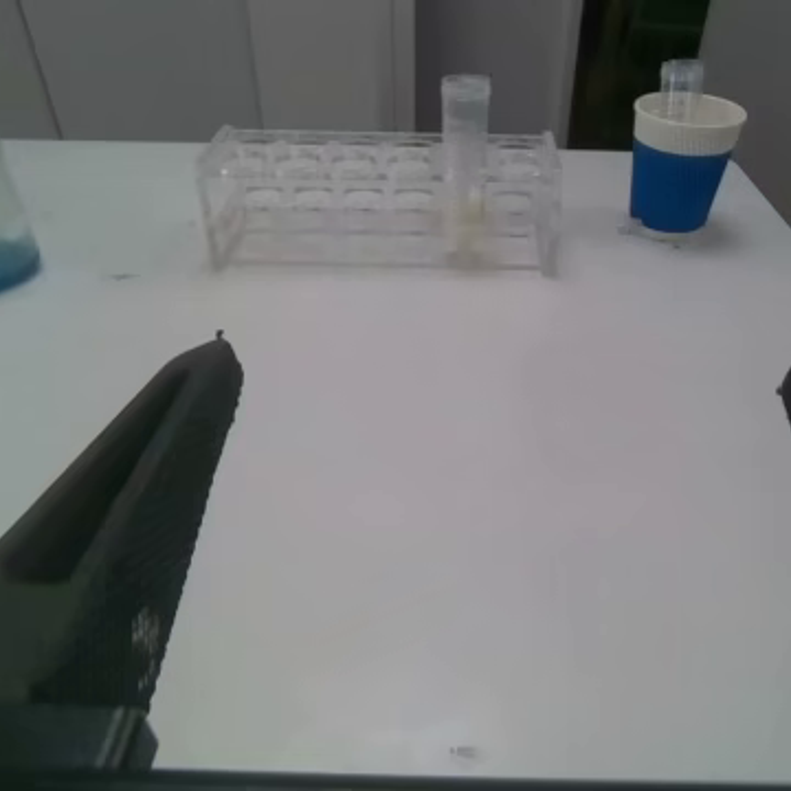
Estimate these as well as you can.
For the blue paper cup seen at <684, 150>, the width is 6.4 cm.
